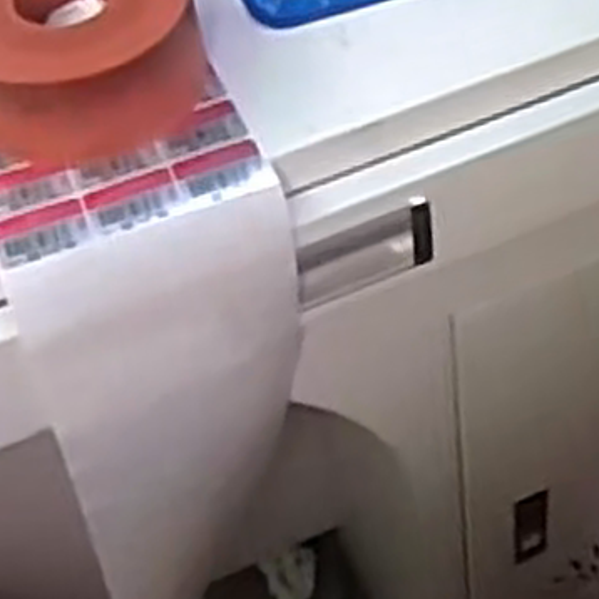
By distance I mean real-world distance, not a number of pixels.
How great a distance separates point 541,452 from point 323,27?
0.329 meters

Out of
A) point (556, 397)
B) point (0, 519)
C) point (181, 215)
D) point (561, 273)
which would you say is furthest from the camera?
point (0, 519)

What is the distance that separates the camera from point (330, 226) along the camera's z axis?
536mm

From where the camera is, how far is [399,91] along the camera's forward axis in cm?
54.3

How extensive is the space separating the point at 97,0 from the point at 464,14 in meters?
0.155

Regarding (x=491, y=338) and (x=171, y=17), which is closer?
(x=171, y=17)

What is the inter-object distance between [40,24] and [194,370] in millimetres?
154

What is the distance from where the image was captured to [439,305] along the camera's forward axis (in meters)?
0.634

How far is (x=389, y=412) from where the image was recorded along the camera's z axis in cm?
67.0

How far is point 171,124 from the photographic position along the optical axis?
533 millimetres

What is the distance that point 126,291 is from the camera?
0.514 meters

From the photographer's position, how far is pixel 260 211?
0.519 metres

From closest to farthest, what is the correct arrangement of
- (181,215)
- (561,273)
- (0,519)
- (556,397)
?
1. (181,215)
2. (561,273)
3. (556,397)
4. (0,519)

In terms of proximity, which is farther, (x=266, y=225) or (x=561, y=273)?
(x=561, y=273)

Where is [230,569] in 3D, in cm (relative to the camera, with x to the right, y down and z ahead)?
(-5.8, 23.4, 115.4)

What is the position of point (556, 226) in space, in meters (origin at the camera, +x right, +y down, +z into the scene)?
(0.125, -0.035, 0.623)

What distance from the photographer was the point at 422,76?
0.544 m

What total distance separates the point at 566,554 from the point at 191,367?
0.427 metres

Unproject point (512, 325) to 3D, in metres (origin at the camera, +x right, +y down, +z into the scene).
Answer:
(0.111, 0.014, 0.671)

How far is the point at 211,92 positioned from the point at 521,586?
0.483 m

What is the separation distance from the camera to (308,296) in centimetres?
56.8

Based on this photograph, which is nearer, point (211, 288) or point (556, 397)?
point (211, 288)

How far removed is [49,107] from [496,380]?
0.997 ft
